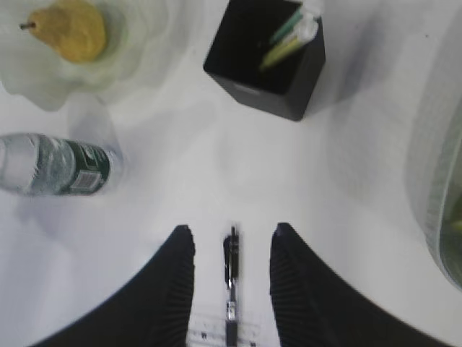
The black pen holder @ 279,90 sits 0.171 meters from the gripper's fingertips.
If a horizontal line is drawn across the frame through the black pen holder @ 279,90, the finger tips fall below it.
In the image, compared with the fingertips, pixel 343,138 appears higher.
